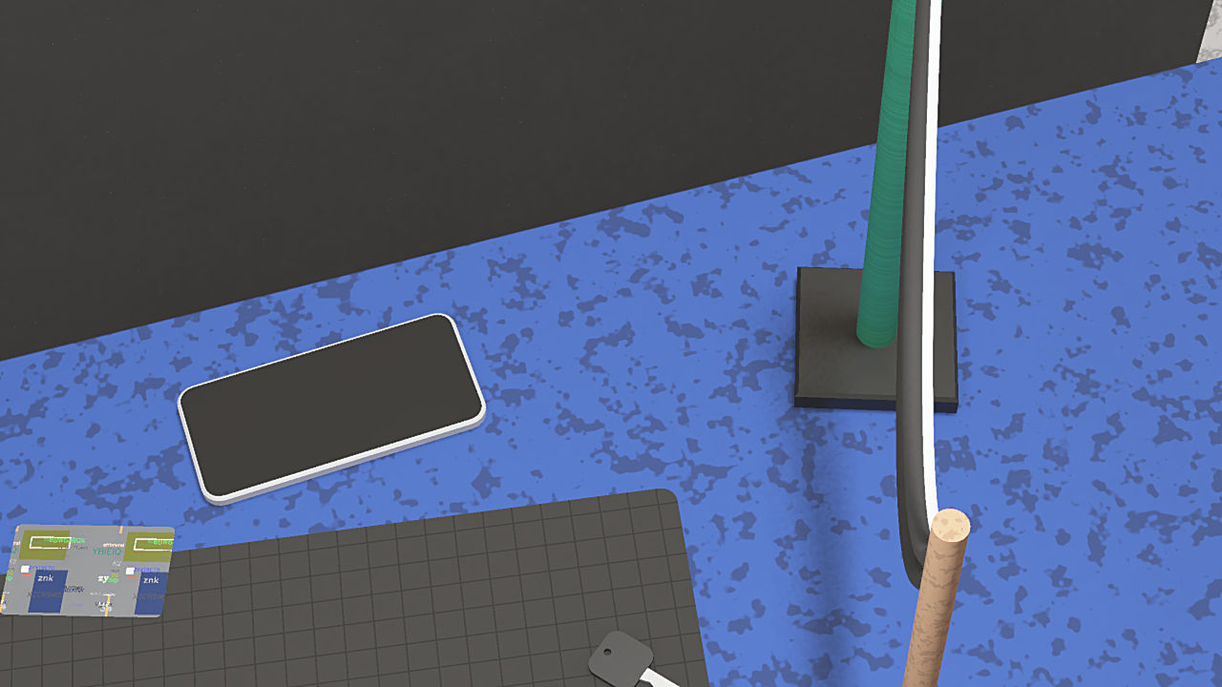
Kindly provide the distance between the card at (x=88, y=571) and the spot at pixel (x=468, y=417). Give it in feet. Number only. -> 0.7
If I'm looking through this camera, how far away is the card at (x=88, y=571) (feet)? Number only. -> 4.0
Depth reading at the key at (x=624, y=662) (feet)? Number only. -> 3.8
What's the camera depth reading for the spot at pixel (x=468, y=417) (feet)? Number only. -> 4.1
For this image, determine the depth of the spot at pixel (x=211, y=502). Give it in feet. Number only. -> 4.0
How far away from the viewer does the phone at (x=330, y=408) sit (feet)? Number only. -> 4.1
